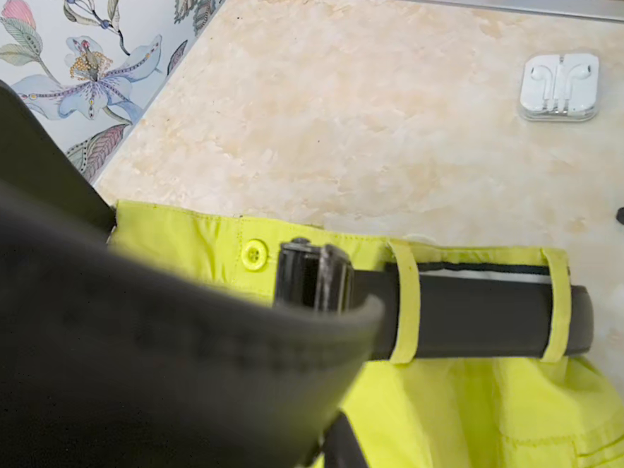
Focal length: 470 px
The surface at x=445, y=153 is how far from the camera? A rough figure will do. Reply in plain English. The camera is separated from the surface at x=445, y=153 by 17 in.
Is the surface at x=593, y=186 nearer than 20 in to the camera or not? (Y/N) Y
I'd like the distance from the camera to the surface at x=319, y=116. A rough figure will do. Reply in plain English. The camera is separated from the surface at x=319, y=116 by 21 in.
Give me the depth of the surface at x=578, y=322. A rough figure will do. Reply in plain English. The estimated depth of the surface at x=578, y=322 from the camera is 8 in.
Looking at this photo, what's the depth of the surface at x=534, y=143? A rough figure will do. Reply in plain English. The image puts the surface at x=534, y=143 at a depth of 16 in.
